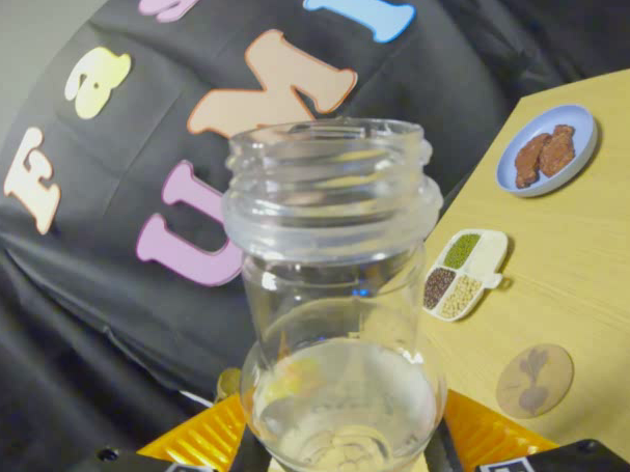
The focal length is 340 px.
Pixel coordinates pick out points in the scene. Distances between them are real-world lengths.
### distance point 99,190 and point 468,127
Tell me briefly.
Approximately 0.919 m.

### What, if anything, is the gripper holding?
A clear, empty-looking jar

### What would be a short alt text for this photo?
Gripper with clear jar beside food on table

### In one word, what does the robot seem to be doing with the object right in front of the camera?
Grasping

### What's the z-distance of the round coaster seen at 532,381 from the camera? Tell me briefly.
0.230 m from the camera.

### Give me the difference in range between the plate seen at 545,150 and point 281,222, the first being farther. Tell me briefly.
About 0.349 m.

